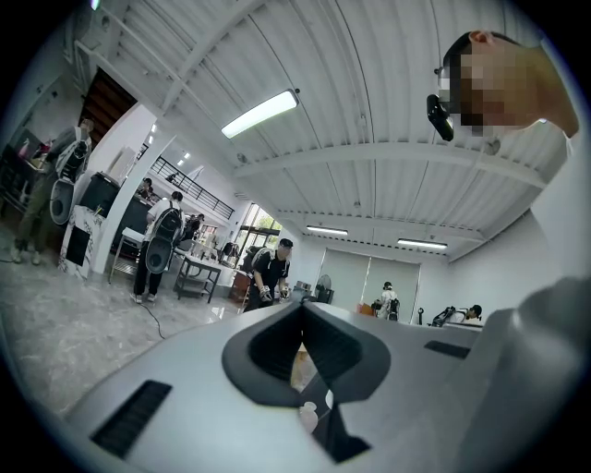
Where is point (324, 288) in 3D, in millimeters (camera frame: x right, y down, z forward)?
(749, 1550, 3843)

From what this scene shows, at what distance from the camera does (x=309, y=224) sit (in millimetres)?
4359

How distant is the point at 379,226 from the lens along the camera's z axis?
295.5 centimetres

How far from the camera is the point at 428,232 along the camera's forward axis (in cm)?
240.2

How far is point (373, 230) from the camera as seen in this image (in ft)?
11.798

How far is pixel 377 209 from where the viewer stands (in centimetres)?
271.3

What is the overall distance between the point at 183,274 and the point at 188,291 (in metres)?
0.342

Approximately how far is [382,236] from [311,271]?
2.643 m

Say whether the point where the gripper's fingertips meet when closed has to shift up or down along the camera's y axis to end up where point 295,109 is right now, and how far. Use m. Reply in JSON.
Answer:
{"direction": "up", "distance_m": 1.589}

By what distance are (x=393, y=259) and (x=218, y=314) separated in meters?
5.085

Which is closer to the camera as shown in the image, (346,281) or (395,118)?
(395,118)

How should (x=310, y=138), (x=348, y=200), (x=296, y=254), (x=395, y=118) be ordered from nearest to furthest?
(x=395, y=118) → (x=310, y=138) → (x=348, y=200) → (x=296, y=254)

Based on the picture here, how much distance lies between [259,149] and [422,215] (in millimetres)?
3424

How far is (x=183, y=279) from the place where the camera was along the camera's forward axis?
6.625 ft

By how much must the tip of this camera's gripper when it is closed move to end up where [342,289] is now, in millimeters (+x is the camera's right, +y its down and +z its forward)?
(1487, 1824, 4392)

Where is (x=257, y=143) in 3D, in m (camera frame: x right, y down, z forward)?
(-0.695, -1.537, 2.048)

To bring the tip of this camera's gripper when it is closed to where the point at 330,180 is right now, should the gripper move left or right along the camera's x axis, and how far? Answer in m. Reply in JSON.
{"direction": "right", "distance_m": 0.569}

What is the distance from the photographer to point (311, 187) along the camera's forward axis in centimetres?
278.0

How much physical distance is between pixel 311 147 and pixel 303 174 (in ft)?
2.126

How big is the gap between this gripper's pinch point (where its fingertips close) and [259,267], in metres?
1.857

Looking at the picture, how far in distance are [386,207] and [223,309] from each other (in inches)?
152.30

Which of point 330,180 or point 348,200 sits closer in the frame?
point 330,180

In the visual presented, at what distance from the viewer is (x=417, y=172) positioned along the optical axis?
155.2 cm

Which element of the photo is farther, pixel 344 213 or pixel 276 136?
pixel 344 213

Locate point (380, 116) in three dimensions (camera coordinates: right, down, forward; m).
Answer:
(0.905, -1.303, 1.125)

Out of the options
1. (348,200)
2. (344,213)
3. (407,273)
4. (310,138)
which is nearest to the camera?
(310,138)

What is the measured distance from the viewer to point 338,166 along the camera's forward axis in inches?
81.13
